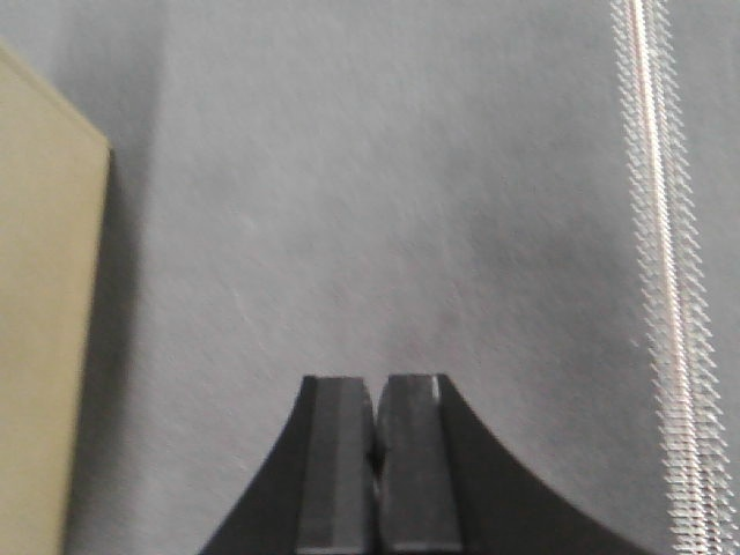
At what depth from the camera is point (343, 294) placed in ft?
0.993

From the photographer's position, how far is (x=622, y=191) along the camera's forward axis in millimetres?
305

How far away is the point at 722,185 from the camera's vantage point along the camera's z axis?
0.993 ft

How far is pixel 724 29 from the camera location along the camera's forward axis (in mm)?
324

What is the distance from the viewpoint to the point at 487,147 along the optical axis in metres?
0.315

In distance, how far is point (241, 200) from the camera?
1.042 ft

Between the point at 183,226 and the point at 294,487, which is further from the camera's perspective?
the point at 183,226

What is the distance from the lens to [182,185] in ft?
1.056

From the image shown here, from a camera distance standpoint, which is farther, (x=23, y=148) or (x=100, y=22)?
(x=100, y=22)

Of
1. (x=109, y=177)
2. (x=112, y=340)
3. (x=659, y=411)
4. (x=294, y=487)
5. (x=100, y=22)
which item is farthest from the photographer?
(x=100, y=22)

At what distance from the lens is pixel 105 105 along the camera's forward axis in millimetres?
337

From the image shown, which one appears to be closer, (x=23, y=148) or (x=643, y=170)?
(x=23, y=148)

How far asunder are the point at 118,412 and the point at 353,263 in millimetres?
143

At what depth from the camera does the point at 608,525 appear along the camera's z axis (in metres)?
0.239

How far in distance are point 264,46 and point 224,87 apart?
0.111 feet

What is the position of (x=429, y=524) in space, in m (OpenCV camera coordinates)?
(0.008, 0.034, 0.073)

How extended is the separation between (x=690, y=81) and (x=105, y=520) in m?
0.385

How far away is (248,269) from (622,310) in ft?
0.639

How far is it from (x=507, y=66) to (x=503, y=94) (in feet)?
0.057

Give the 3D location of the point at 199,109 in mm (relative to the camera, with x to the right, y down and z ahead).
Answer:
(-98, -87, 332)

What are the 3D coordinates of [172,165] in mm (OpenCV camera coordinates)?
(-111, -53, 325)

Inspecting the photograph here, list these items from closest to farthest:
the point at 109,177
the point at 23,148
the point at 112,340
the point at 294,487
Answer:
1. the point at 294,487
2. the point at 23,148
3. the point at 112,340
4. the point at 109,177

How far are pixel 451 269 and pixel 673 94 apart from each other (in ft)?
0.516
